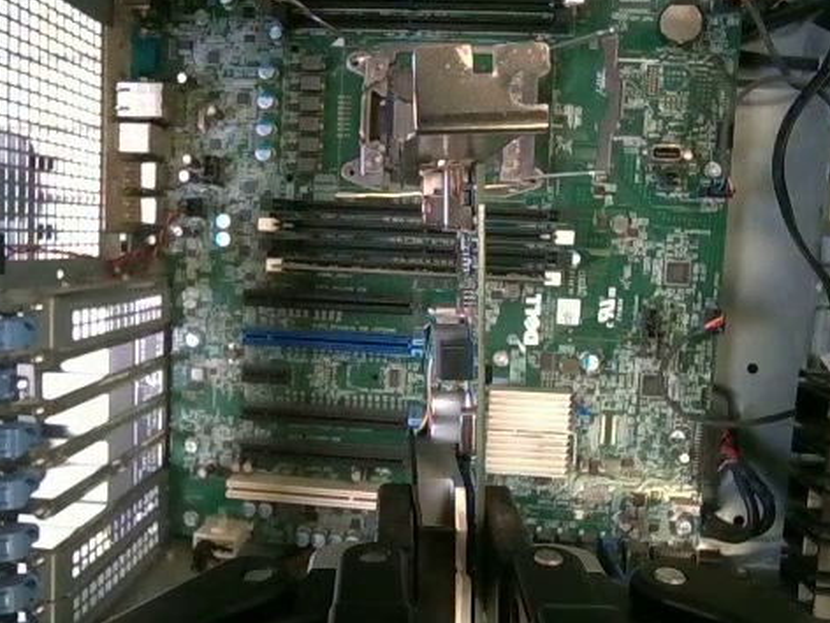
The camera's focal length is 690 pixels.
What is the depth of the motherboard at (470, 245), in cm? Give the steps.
Physical size ~ 28.5 cm
Endpoints: (169, 245), (723, 245)
Size in the image = 723 - 169 = 554 px
Depth = focal length * physical size / size in the image = 690 * 28.5 / 554 = 35.5 cm
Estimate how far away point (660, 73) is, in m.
0.337
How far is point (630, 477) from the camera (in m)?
0.354
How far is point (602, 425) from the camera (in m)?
0.354
